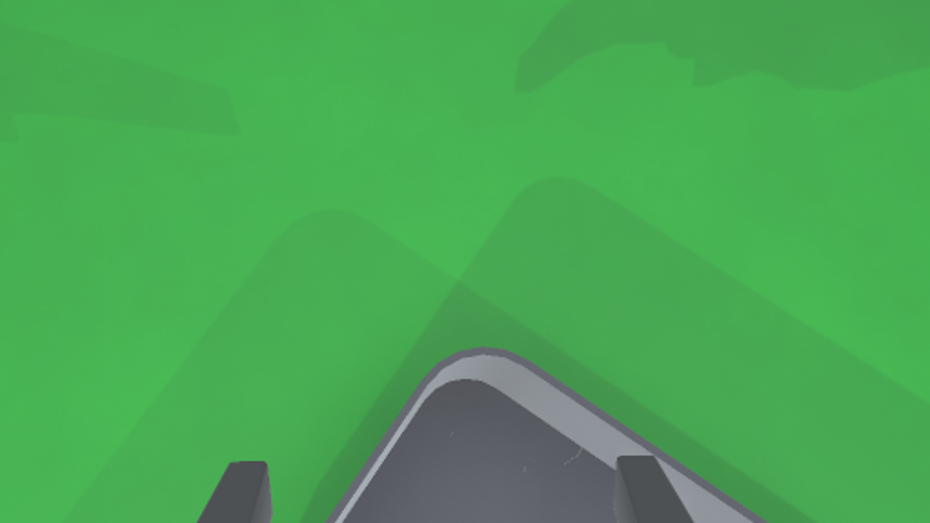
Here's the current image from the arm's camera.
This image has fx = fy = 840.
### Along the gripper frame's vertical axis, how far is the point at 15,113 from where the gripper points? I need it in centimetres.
up by 1.7 cm

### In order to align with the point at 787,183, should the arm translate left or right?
right

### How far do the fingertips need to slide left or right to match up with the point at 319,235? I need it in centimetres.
left by 4.6 cm

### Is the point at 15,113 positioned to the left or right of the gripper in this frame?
left

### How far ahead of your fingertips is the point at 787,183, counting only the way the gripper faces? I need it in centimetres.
20.2 cm

